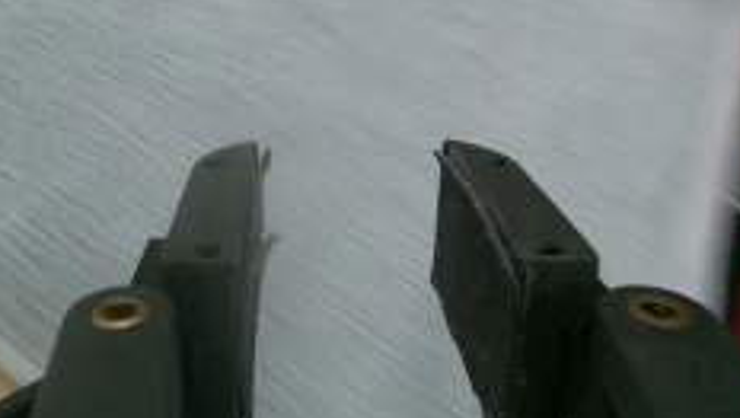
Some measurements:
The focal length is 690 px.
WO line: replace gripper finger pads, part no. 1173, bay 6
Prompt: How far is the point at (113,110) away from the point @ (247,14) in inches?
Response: 2.4 inches

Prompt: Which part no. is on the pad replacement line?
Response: It's part no. 1173.

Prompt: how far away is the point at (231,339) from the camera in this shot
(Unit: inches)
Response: 2.9 inches

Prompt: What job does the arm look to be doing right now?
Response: Can't tell the task from this frame; the gripper is just over a bare grey surface with nothing in its grasp.

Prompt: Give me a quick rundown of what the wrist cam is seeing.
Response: Two dark gripper fingers with worn, peeling pads reach in from the bottom of the frame, with brass-coloured rings at their joints. Behind them is a plain grey surface with streaky, blurred texture. There's a little dark and reddish stuff at the right edge, too cut off to identify.

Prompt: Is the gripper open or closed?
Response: It's open, with a clear gap between the two fingers.

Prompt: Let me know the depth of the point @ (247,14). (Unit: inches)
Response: 8.5 inches

